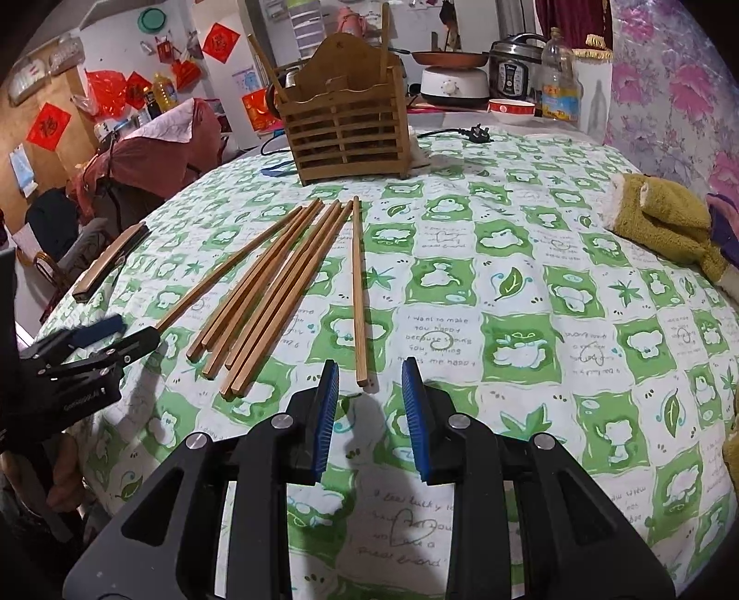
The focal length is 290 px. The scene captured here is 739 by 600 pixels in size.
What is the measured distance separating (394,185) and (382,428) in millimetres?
258

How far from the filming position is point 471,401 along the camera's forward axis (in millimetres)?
117

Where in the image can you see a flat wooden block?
[110, 258]

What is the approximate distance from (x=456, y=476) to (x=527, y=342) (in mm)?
95

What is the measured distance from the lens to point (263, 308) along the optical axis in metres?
0.182

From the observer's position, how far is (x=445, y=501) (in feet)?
0.288

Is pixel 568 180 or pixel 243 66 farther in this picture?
pixel 243 66

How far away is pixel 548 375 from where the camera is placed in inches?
4.56

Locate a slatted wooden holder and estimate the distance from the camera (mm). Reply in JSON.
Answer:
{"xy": [350, 134], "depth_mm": 297}

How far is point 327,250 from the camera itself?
0.742 feet

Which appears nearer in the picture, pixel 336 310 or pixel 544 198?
pixel 336 310

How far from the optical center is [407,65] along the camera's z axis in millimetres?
1769

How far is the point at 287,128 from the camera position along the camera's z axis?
30.0cm

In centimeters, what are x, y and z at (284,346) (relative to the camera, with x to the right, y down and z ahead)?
(-5.0, 3.0, 16.0)

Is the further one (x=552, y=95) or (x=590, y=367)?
(x=552, y=95)

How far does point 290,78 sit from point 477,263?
1.111 metres

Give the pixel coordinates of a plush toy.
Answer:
[665, 221]

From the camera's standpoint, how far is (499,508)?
0.043m

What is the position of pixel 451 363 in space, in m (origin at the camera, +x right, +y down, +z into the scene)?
(0.040, 0.034, 0.133)

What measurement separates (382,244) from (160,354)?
192mm
